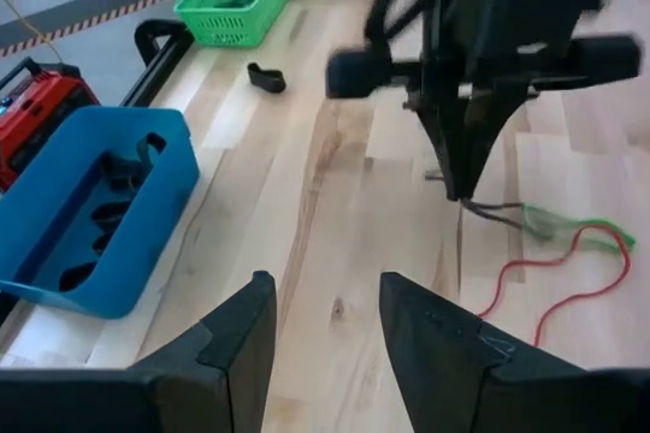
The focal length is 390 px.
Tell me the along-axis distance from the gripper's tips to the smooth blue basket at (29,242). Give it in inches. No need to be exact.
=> About 9 inches.
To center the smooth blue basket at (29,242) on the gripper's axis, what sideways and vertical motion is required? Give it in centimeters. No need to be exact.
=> Left: 25 centimeters, down: 8 centimeters.
